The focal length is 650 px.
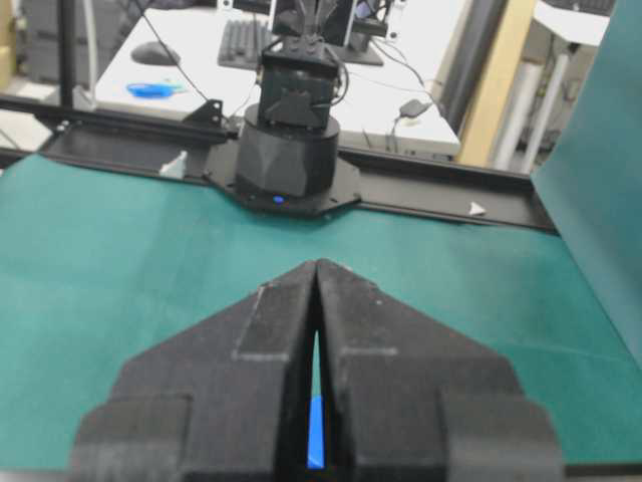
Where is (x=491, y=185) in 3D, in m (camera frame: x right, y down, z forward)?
(0.242, -0.091, 0.907)

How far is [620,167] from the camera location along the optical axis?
665 mm

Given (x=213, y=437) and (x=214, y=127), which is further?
(x=214, y=127)

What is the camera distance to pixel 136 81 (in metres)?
1.05

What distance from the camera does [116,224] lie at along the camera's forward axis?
66.4 cm

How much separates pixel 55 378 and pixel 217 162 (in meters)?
0.37

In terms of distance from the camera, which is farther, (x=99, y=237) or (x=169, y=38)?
(x=169, y=38)

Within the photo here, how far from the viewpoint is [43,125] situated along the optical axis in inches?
33.31

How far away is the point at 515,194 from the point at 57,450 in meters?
0.68

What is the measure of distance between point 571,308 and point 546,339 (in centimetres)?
7.5

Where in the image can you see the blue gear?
(316, 433)

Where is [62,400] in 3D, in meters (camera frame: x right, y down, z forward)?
(-0.180, 0.106, 0.461)

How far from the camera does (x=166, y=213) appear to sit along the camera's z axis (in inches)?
27.48

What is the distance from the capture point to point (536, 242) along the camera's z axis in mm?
789

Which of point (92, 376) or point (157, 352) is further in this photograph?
point (92, 376)

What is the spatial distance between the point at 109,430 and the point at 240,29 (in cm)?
145.1

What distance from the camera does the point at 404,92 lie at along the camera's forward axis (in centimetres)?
126.2

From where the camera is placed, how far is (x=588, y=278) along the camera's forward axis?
2.337 feet
